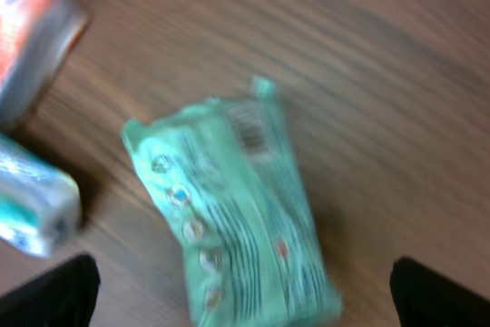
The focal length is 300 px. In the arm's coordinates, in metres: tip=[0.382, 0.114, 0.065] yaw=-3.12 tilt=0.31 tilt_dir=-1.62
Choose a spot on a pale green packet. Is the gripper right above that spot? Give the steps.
Pale green packet: pixel (259, 285)
Spot straight below the gripper: (249, 223)
Error right in the image ≈ 0.004 m
Error up in the image ≈ -0.030 m
Image right, in the arm's axes = (cos(yaw), sin(yaw)) = (cos(-3.12), sin(-3.12)) = (-1.000, -0.022)
Image up, in the arm's axes = (-sin(yaw), cos(yaw)) = (0.022, -1.000)
Move = error right · image right + error up · image up = 0.004 · (-1.000, -0.022) + (-0.030) · (0.022, -1.000) = (-0.005, 0.030) m
Goal = tip + move = (0.382, 0.114) + (-0.005, 0.030) = (0.377, 0.144) m
Length of the move = √((-0.005)² + 0.030²) = 0.030 m
Lined up (within 0.02 m)? 0.030 ≥ 0.02, so no
